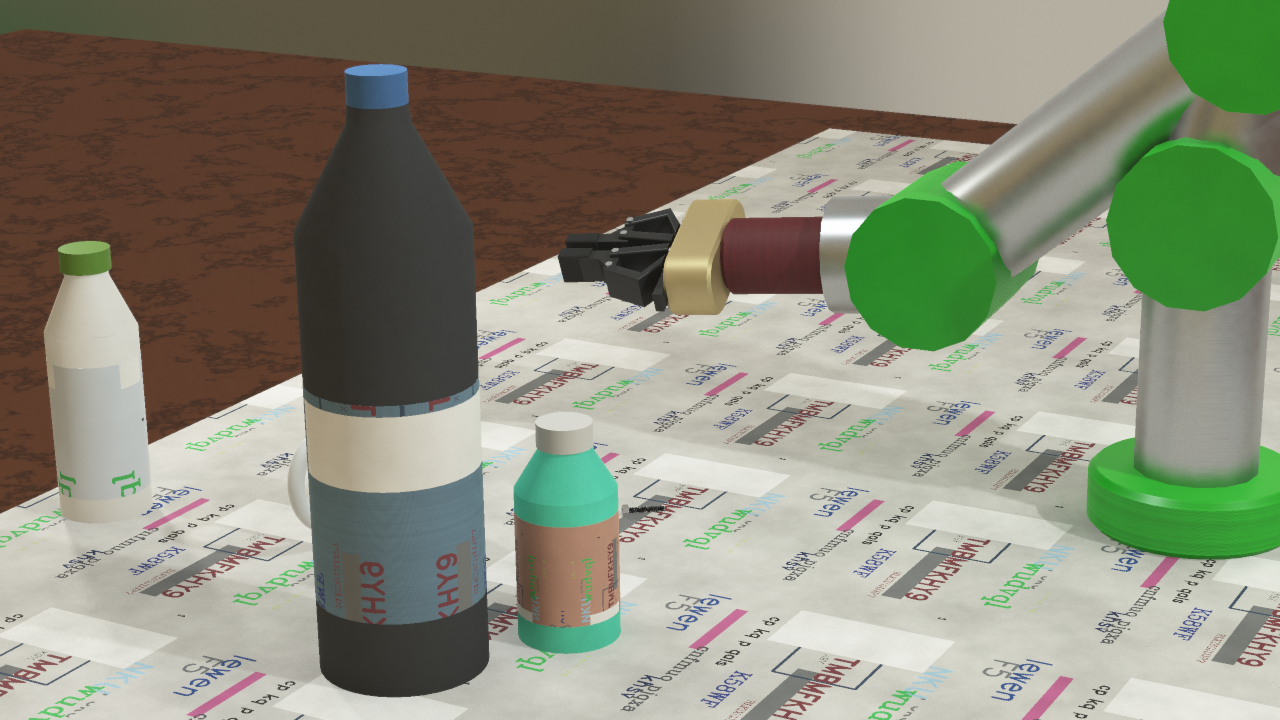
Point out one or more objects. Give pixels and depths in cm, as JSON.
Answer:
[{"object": "bolt", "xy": [644, 509], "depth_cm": 144.5}]

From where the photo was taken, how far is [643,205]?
17.026 ft

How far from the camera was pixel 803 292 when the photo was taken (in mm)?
1493

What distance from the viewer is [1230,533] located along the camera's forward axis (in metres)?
1.359

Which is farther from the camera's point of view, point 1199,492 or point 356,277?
point 1199,492

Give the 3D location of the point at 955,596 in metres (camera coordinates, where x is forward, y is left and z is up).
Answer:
(1.324, -0.173, -0.130)

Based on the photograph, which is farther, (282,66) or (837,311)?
(282,66)

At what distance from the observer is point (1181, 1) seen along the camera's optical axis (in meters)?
1.287

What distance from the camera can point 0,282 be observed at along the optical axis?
4687 mm

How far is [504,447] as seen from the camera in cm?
156.4

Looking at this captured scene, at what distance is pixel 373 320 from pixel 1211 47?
47.6cm

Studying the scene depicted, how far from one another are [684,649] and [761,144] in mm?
4527

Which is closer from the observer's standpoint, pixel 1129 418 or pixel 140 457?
pixel 140 457

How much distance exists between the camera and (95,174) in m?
5.543

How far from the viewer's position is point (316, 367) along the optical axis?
3.859 ft

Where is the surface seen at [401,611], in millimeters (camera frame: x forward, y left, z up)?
(1200, 119, -125)

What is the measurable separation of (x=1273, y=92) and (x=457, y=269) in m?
0.450

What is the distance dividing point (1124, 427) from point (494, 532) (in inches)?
17.23
